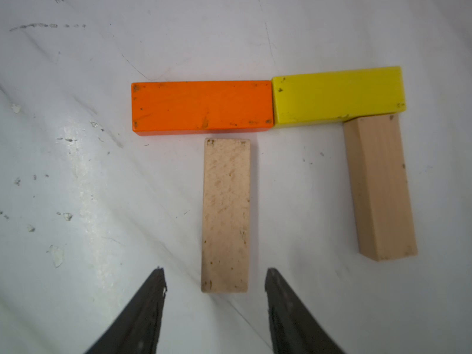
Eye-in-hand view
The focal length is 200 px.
how far should the hand go to the side and up or down to be in front of the plain wooden beige block near (227, 152)
Report lengths in cm. Answer in JSON. Positive means right and down.
Answer:
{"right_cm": 0.7, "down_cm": -4.1}
how far should the hand go to the side and up or down to be in front of the orange plank
Report lengths in cm. Answer in JSON. Use signs: + is right and down.
Answer:
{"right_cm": -1.3, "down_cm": -6.5}
How far ahead of the fingertips, along the approach axis, is the orange plank (cm)? Answer in JSON.
Answer:
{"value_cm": 6.5}
